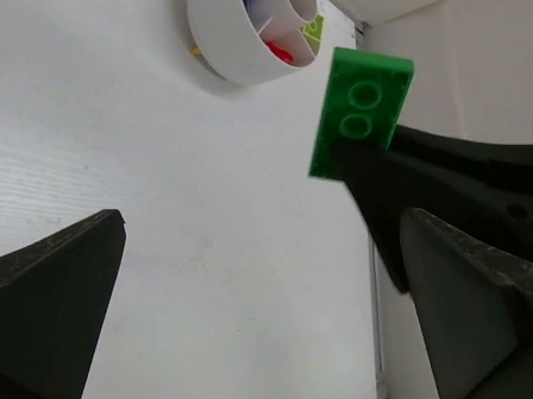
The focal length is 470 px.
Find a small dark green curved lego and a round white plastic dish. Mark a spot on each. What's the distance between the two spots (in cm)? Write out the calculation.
Small dark green curved lego: pixel (370, 83), depth ≈ 19.7 cm
Round white plastic dish: pixel (227, 37), depth ≈ 47.5 cm
Gap in the image plane ≈ 13.3 cm
Depth gap = 47.5 − 19.7 = 27.8 cm
Distance = √(gap in the image plane² + depth gap²) = √(13.3² + 27.8²) = 30.8 cm
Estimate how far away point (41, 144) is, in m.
0.37
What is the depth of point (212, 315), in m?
0.47
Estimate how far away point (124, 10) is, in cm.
45.5
